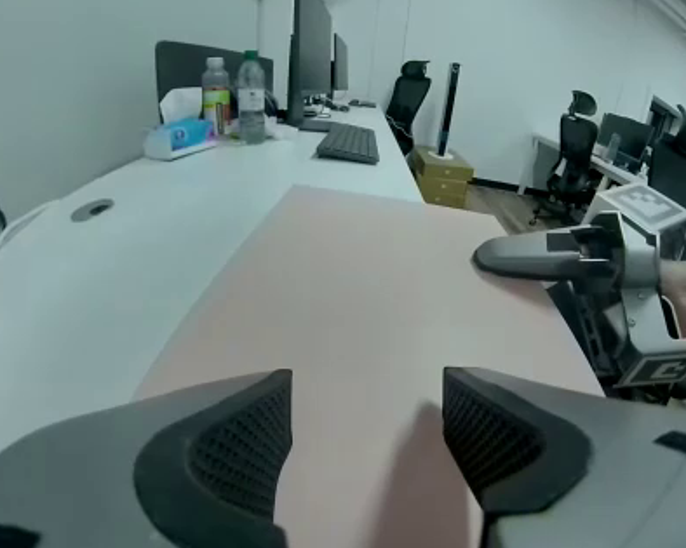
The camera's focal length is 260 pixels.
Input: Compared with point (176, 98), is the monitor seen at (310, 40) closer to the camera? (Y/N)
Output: N.
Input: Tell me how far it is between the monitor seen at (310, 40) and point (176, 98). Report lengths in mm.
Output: 399 mm.
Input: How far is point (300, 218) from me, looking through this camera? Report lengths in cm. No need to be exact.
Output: 17 cm.
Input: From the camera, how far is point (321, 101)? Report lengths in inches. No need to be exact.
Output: 52 in.
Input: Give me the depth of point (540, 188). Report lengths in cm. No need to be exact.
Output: 244 cm.
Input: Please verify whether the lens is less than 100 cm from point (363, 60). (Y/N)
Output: N.
